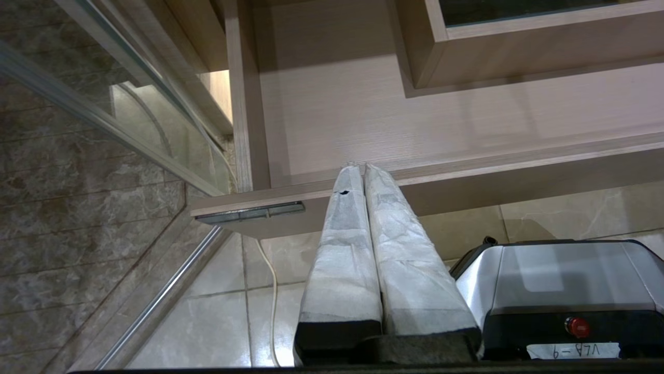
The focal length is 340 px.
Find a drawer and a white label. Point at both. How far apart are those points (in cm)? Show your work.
Drawer: pixel (478, 147), depth ≈ 49.0 cm
White label: pixel (566, 351), depth ≈ 45.0 cm
Gap across the image ≈ 30.1 cm
Depth gap = 49.0 - 45.0 = 4.0 cm
Distance = √(gap across the image² + depth gap²) = √(30.1² + 4.0²) = 30.4 cm
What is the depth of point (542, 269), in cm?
46.0
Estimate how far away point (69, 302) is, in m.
0.655
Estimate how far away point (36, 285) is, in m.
0.666
